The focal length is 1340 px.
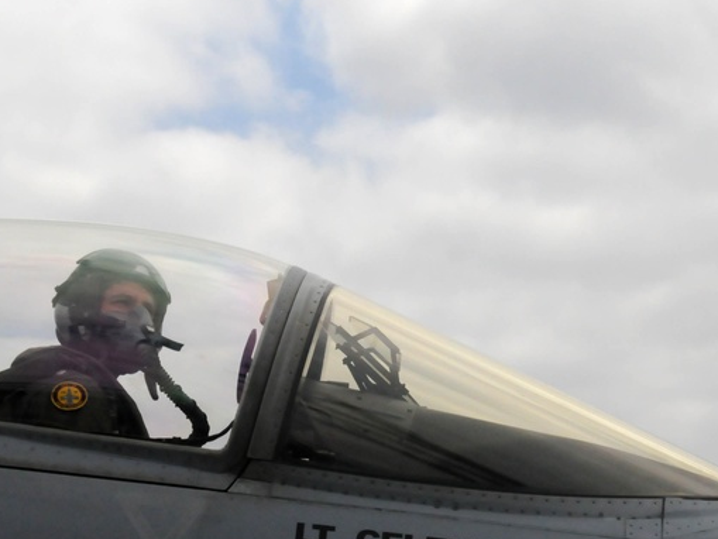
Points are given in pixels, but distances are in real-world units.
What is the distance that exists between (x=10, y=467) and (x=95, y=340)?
62cm

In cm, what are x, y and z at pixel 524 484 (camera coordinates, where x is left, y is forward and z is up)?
(-57, 461, -75)

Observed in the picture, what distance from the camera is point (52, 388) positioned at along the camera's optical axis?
4.71m

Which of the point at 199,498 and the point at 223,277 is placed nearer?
the point at 199,498

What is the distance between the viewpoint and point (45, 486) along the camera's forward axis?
4408mm

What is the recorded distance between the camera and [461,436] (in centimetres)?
475

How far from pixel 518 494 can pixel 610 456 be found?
0.44 metres

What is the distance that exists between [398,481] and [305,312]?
2.66 feet

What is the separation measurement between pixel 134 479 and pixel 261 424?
461 mm

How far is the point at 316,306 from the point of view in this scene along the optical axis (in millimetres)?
5076

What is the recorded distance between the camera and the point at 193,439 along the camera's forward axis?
180 inches

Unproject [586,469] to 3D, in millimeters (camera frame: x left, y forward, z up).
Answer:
(-804, 4699, -708)

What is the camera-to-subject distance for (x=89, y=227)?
5.56m

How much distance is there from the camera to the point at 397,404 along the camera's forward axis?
4.84 m

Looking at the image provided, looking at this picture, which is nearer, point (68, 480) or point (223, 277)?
point (68, 480)

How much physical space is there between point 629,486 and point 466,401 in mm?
680

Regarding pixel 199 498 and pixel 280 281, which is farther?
pixel 280 281

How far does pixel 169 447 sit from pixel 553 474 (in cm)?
132

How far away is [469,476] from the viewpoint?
461cm

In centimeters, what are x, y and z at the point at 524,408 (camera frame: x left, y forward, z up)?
(-62, 500, -52)

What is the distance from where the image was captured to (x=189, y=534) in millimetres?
4313
